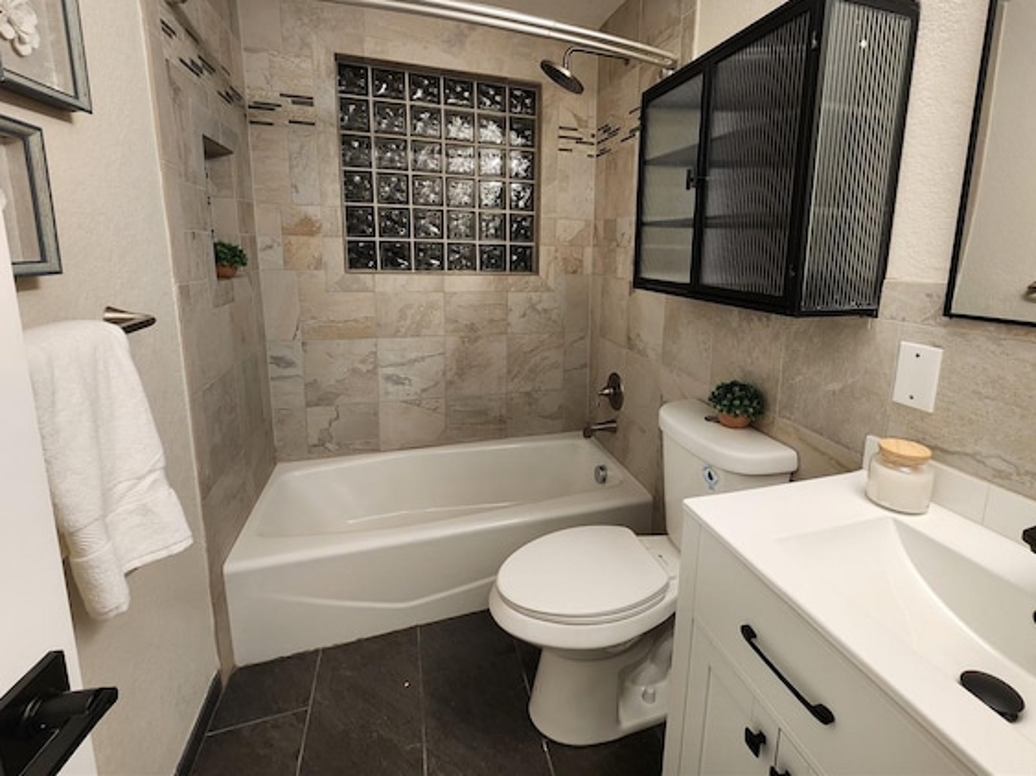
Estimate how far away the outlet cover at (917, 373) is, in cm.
95.2
